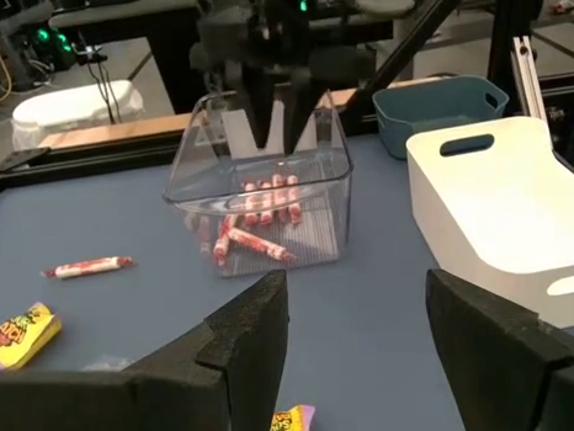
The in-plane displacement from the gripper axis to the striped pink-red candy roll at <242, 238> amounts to 8 cm to the left and 7 cm down.
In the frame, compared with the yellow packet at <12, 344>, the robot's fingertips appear higher.
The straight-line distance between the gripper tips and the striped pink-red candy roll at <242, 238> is 24 cm.
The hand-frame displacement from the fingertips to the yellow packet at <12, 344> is 26 cm to the left, 15 cm down and 17 cm forward.
